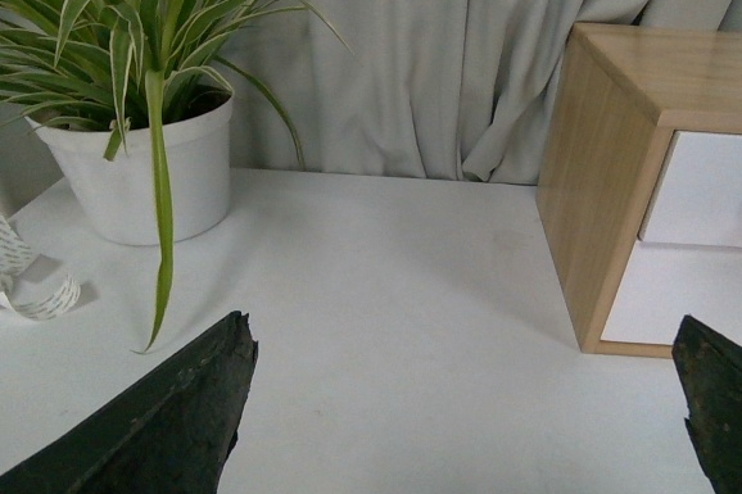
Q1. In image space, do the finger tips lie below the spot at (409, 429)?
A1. No.

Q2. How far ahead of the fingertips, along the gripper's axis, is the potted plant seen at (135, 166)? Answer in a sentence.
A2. For the fingertips to be even with the potted plant seen at (135, 166), the arm must advance 13.2 inches.

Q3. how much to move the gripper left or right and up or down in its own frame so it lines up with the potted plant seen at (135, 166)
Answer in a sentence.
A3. In the gripper's frame, pointing the fingers straight at the potted plant seen at (135, 166) calls for a shift of 9.7 inches left and 3.9 inches down.

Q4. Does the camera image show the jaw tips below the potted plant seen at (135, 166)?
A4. Yes.

